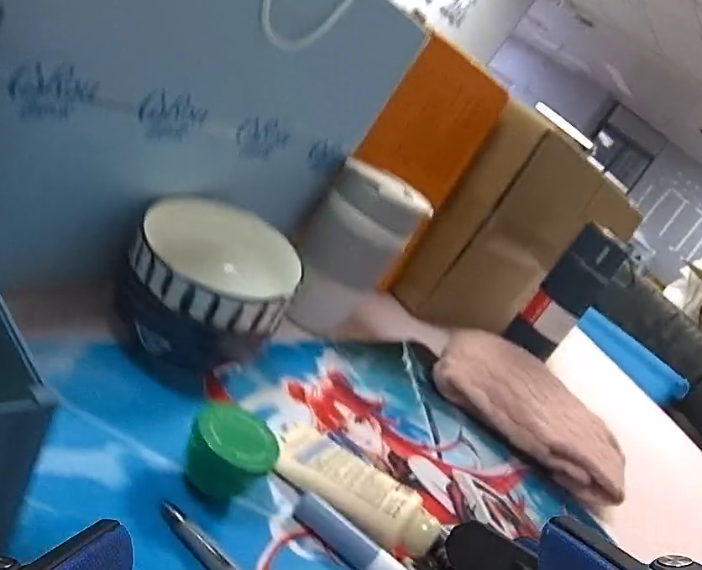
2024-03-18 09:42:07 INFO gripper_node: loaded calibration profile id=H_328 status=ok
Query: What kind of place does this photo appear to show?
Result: It shows a cluttered desk in an indoor room that looks like an office.
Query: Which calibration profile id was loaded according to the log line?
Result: H_328
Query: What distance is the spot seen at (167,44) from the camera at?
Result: 326 millimetres.
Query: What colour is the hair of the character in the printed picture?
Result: The character's hair is red.
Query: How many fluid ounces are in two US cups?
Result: 16 US fluid ounces
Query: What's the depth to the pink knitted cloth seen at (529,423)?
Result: 577 millimetres.
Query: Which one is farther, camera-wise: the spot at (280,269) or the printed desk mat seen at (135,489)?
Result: The spot at (280,269).
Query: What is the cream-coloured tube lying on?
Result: The tube is lying on a desk mat with a printed illustration.
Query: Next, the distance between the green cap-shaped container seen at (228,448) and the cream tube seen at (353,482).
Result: 92 millimetres.
